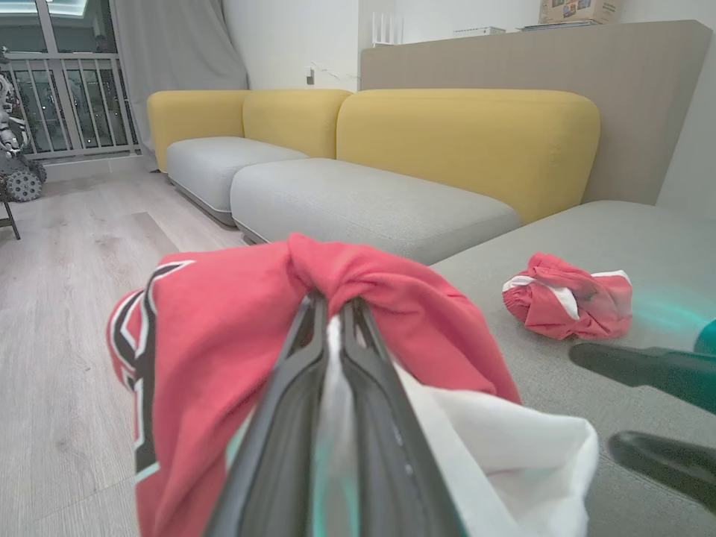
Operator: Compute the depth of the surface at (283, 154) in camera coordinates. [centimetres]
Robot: 194 cm
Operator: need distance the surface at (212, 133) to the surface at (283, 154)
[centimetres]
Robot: 112 cm
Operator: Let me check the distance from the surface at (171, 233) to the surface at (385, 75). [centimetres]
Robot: 144 cm
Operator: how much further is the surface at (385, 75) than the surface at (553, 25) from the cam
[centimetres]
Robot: 61 cm
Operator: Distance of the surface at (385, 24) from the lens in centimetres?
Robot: 214 cm
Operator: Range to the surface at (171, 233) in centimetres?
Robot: 184 cm
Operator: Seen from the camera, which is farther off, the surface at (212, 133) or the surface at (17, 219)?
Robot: the surface at (212, 133)
